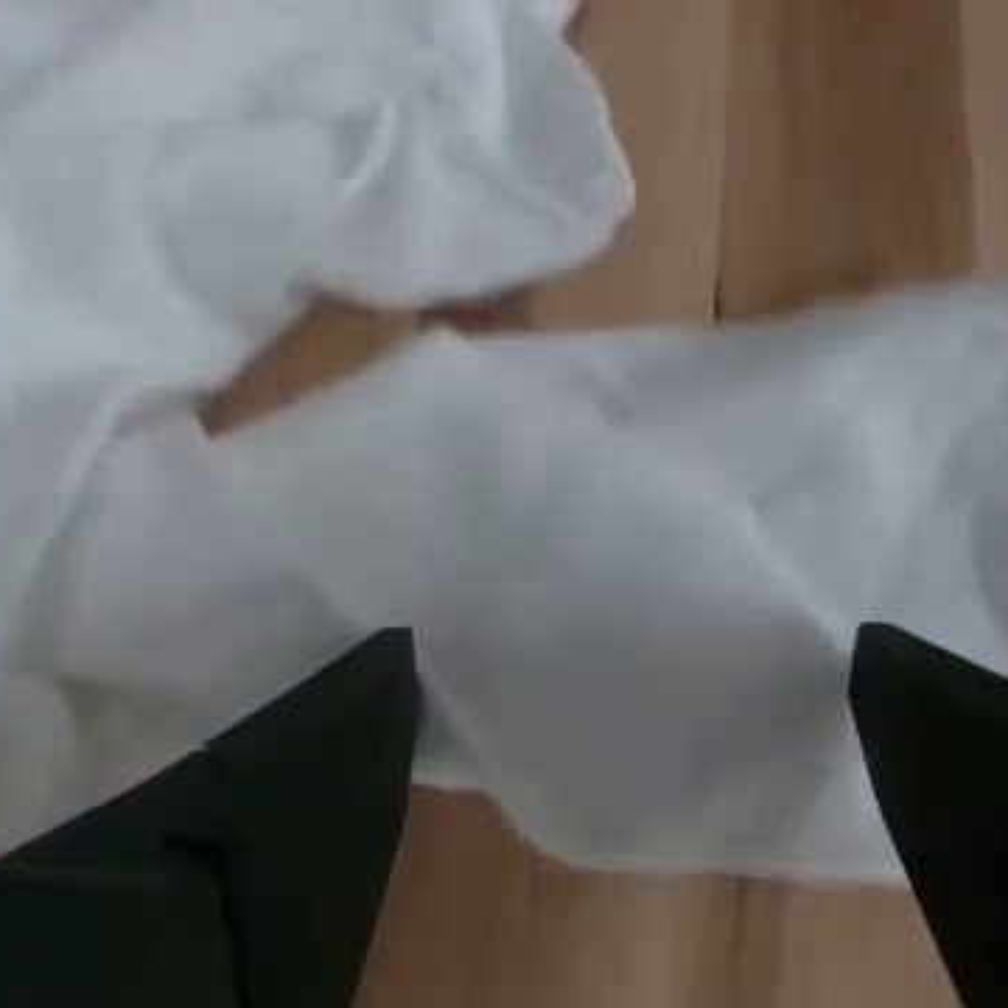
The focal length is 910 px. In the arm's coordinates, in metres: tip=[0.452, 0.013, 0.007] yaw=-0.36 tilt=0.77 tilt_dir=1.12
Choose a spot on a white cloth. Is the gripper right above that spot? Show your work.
White cloth: pixel (603, 561)
Spot straight below the gripper: (643, 671)
Gap right in the image ≈ -0.005 m
Gap up in the image ≈ 0.013 m
Image right, in the arm's axes = (cos(yaw), sin(yaw)) = (cos(-0.36), sin(-0.36)) = (0.936, -0.352)
Image up, in the arm's axes = (-sin(yaw), cos(yaw)) = (0.352, 0.936)
Move = gap right * image right + gap up * image up = -0.005 * (0.936, -0.352) + 0.013 * (0.352, 0.936) = (0.000, 0.014) m
New position = tip + move = (0.452, 0.013) + (0.000, 0.014) = (0.452, 0.027) m
Length of the move = sqrt(0.000^2 + 0.014^2) = 0.014 m
Lined up (within 0.02 m)? 0.014 < 0.02, so yes
